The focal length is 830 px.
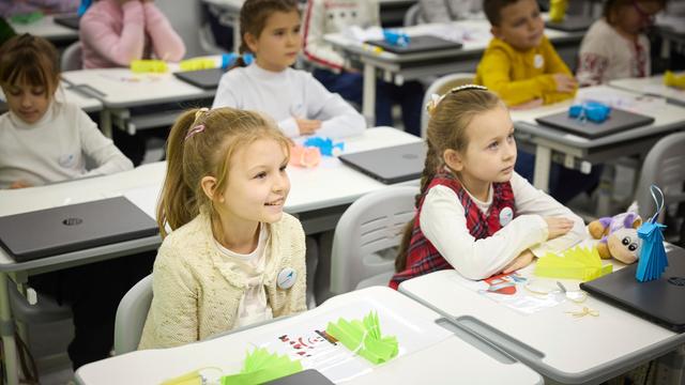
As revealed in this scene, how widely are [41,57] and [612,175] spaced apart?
8.52 feet

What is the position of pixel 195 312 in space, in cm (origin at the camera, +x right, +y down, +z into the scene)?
(-32, 26, 181)

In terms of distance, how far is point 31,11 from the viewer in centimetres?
573

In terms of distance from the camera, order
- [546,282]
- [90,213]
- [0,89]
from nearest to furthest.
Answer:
[546,282] → [90,213] → [0,89]

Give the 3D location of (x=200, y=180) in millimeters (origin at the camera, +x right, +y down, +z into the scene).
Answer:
(-316, -27, 1858)

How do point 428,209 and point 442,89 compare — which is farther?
point 442,89

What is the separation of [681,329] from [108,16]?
338 cm

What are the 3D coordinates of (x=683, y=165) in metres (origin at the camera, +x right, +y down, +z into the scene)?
(1.22, -0.10, 2.98)

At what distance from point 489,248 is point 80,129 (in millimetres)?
1702

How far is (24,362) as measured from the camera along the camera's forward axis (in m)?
2.54

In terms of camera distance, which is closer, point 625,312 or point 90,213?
point 625,312

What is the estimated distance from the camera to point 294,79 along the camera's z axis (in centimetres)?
335

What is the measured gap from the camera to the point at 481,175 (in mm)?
2199

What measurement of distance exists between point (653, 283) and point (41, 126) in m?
2.11

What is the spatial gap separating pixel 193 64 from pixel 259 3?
3.25ft

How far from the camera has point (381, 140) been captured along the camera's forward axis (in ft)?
10.4

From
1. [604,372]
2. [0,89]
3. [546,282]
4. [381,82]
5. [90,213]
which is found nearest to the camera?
[604,372]

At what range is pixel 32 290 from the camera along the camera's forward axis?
7.01 feet

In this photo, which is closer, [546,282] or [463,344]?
[463,344]

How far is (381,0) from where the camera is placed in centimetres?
632

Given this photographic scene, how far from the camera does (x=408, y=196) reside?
243 cm

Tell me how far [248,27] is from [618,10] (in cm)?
223

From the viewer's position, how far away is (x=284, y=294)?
1936 mm
